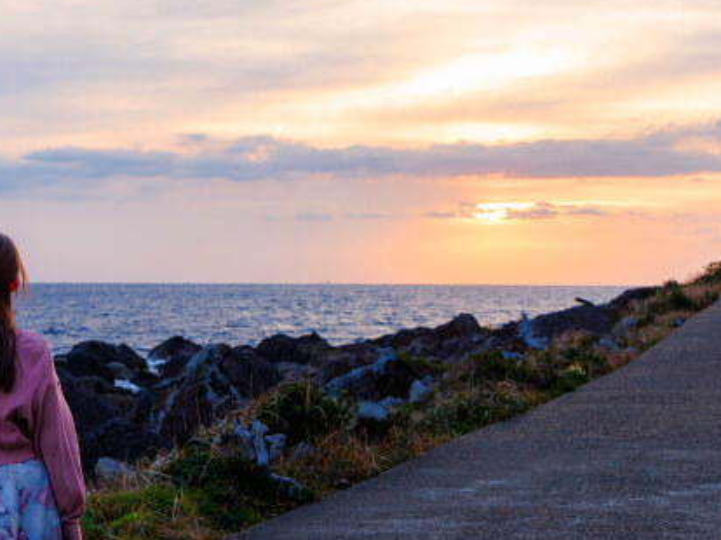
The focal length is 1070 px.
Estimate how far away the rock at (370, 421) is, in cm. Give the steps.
Edges: (355, 423), (390, 423)
True size ≈ 28.2 cm
Apparent size = 390 - 355 = 35 px
Distance from the camera = focal length * true size / apparent size = 1070 * 28.2 / 35 = 862.1 cm
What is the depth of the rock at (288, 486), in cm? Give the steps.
Edges: (270, 475), (309, 496)
True size ≈ 29.0 cm
Apparent size = sqrt((309 - 270)^2 + (496 - 475)^2) = 44 px
Distance from the camera = focal length * true size / apparent size = 1070 * 29.0 / 44 = 705.2 cm
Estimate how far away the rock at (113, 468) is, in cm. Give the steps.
Edges: (93, 469), (133, 469)
True size ≈ 36.3 cm
Apparent size = 133 - 93 = 40 px
Distance from the camera = focal length * true size / apparent size = 1070 * 36.3 / 40 = 971.0 cm
